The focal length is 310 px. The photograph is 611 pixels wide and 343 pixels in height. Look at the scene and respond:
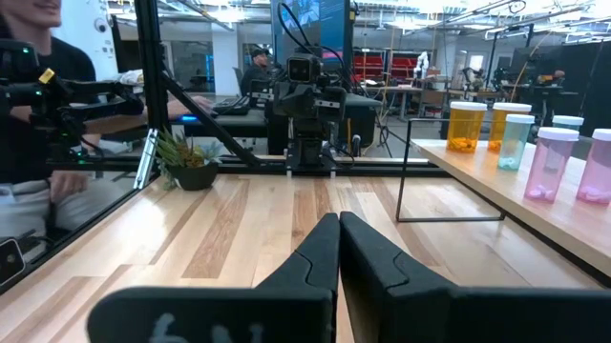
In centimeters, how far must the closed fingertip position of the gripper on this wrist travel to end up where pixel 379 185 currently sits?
58.2

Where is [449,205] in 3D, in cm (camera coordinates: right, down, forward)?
(26.6, 6.1, 58.8)

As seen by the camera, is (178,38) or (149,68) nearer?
(149,68)

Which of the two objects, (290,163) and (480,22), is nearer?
(290,163)

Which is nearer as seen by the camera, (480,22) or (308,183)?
(308,183)

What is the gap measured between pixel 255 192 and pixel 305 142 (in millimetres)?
197

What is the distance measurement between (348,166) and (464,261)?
38.0 centimetres

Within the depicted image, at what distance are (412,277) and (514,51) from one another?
15.100 feet

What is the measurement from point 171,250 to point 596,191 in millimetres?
478

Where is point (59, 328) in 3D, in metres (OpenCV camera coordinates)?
(-0.236, 0.147, 0.289)

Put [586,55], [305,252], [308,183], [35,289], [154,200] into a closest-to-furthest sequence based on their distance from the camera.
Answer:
[305,252], [35,289], [154,200], [308,183], [586,55]

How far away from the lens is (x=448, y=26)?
367.1 centimetres

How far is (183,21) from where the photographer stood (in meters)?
3.246

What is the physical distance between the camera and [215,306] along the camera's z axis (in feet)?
0.117

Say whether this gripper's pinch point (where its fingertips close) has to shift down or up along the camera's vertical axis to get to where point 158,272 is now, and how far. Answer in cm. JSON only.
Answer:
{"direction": "down", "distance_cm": 10.1}

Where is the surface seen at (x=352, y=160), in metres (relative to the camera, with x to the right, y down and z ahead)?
(0.108, -0.032, 0.781)

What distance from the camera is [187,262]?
0.390 m

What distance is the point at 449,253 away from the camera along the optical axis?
43.5 cm

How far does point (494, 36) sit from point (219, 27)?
3223 millimetres

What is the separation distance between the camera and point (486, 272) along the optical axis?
40.0 centimetres

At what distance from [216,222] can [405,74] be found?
363.2 centimetres

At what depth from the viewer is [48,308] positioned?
1.016 ft

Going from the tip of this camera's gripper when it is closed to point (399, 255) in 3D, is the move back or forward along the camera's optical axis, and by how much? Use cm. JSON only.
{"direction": "back", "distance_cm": 3.7}

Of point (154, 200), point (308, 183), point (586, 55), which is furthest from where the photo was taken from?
point (586, 55)

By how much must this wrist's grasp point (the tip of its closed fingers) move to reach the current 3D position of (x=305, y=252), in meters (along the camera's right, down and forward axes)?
(-0.012, 0.001, -0.035)

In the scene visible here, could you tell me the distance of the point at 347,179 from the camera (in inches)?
27.57

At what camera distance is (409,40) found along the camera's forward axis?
3.704 metres
